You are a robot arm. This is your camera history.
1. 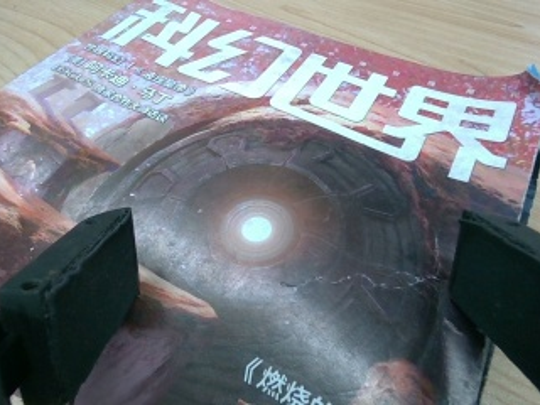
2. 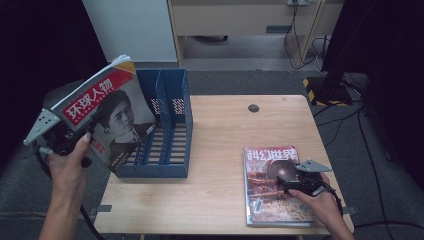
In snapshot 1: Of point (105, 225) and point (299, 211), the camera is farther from point (299, 211).
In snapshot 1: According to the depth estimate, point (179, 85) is 145 mm from the camera.
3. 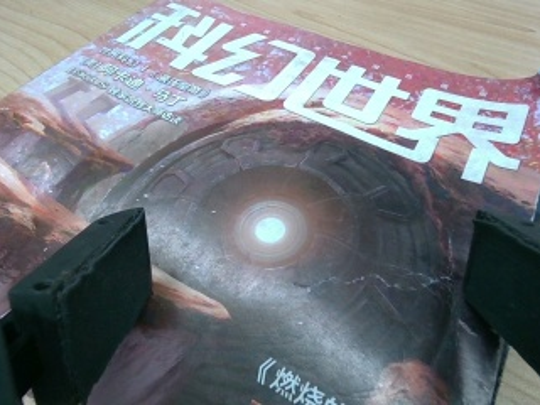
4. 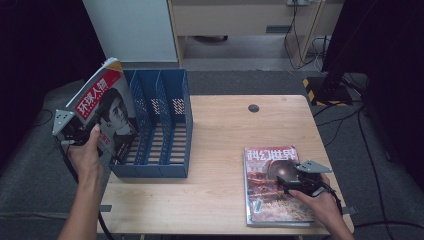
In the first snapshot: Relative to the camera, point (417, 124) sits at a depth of 133 mm.
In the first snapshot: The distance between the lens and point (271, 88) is 144 mm.
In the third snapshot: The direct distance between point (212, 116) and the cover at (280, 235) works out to 56 mm.
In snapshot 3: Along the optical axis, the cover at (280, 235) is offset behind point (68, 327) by 49 mm.
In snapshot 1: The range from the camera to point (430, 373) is 87 mm.
